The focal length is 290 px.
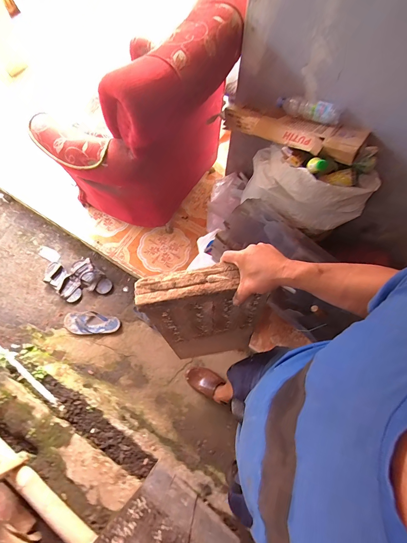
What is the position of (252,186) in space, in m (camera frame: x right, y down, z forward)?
(0.202, -0.347, 1.165)

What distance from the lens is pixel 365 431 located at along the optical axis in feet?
0.720

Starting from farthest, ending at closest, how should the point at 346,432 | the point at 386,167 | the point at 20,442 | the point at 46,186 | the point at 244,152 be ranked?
the point at 46,186
the point at 244,152
the point at 20,442
the point at 386,167
the point at 346,432

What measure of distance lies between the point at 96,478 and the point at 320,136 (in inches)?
57.71

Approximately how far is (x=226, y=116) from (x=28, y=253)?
1.304 metres

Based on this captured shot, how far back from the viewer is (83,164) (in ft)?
3.552

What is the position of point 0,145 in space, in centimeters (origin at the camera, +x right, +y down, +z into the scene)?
(-129.8, -80.6, 182.8)

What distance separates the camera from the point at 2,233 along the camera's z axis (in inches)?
66.62

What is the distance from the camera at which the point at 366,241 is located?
4.258 ft

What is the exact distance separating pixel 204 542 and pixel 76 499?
604 millimetres

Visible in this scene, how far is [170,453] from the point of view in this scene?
3.913ft

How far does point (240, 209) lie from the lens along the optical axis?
116.9 cm

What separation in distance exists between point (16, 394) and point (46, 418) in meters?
0.174

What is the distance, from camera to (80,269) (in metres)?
1.528

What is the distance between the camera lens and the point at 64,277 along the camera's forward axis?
1548 millimetres

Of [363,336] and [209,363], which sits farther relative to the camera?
[209,363]

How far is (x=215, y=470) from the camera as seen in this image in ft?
3.975

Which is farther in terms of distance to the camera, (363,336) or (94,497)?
(94,497)

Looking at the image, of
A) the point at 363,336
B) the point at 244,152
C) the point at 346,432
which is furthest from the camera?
the point at 244,152

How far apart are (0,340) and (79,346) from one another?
39.3cm

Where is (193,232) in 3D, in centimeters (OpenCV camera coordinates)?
(-5.9, -22.2, 161.5)

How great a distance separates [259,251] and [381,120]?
910 millimetres

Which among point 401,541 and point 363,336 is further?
point 363,336
